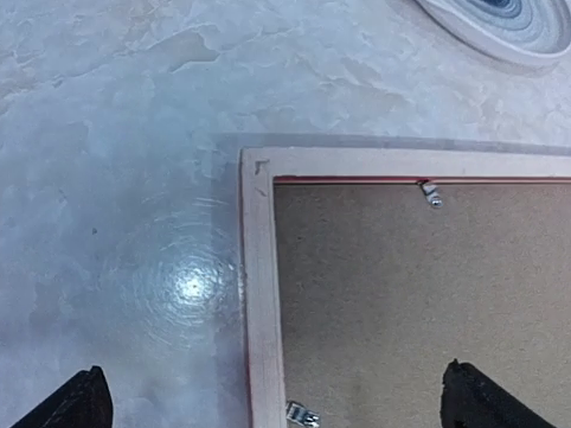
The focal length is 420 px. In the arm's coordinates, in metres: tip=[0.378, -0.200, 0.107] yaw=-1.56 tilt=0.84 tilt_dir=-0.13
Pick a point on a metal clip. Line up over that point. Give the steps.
Metal clip: at (300, 415)
Where the gripper would land: (243, 374)
Error right in the picture ≈ 0.027 m
Error up in the picture ≈ -0.021 m
Picture right, in the arm's axes = (cos(yaw), sin(yaw)) = (cos(-1.56), sin(-1.56)) = (0.011, -1.000)
Picture up, in the arm's axes = (-sin(yaw), cos(yaw)) = (1.000, 0.011)
Move = error right * picture right + error up * picture up = 0.027 * (0.011, -1.000) + (-0.021) * (1.000, 0.011) = (-0.021, -0.027) m
Goal = tip + move = (0.378, -0.200) + (-0.021, -0.027) = (0.357, -0.227) m
Length of the move = sqrt((-0.021)^2 + (-0.027)^2) = 0.034 m
Already lined up (within 0.02 m)? 0.034 >= 0.02, so no
